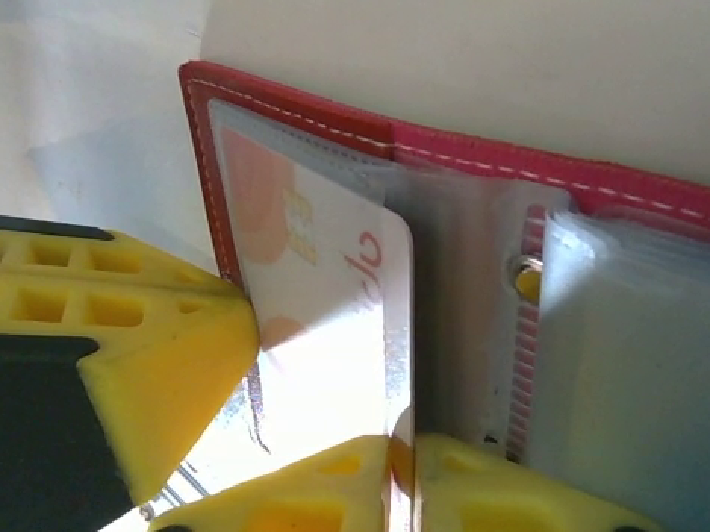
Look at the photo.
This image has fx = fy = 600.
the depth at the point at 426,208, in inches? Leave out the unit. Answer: 3.2
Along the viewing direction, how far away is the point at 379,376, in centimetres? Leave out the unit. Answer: 9.9
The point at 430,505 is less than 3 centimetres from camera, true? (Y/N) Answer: N
